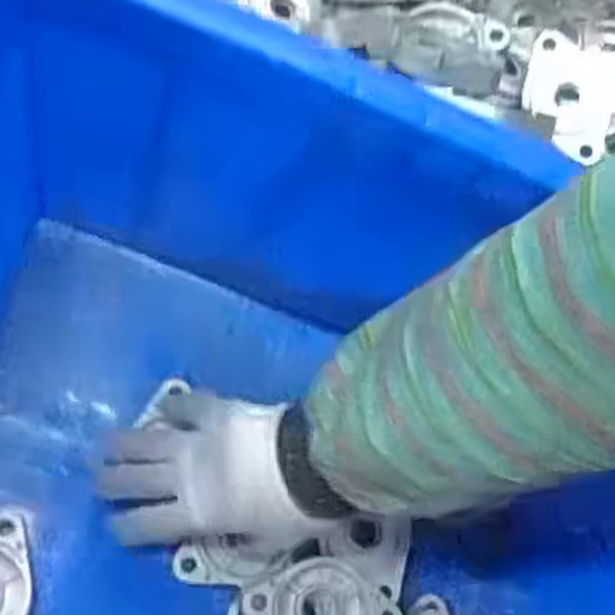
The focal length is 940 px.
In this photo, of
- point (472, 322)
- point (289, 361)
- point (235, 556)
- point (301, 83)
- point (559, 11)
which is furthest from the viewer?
point (559, 11)

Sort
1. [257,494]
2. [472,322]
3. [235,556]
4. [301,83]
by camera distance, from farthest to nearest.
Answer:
1. [235,556]
2. [257,494]
3. [301,83]
4. [472,322]

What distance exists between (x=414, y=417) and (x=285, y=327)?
282 millimetres

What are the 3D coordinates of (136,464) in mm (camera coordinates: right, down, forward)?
(-100, 92, 549)

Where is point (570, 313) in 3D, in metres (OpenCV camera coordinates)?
(0.088, 0.002, 0.312)

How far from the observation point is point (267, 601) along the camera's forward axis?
0.567 meters

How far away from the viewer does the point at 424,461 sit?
0.387 meters

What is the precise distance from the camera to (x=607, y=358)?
306 mm

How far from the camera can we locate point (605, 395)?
31.3 cm

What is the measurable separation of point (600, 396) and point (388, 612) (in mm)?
320

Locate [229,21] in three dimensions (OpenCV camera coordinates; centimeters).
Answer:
(-3.1, -11.5, 38.4)

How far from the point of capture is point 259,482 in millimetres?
519

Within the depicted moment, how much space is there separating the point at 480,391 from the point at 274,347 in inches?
12.54

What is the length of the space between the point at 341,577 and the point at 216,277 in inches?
8.42

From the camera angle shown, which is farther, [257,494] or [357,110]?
[257,494]

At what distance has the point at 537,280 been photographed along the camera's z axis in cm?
32.3

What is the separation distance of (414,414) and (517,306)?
70 millimetres

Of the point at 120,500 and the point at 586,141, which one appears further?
the point at 586,141

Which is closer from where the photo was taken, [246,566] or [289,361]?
[246,566]

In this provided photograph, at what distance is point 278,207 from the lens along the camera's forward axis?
19.46 inches

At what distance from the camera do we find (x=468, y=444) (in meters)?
0.367

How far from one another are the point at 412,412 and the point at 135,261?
30.4 cm

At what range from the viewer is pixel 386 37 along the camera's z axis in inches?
25.37
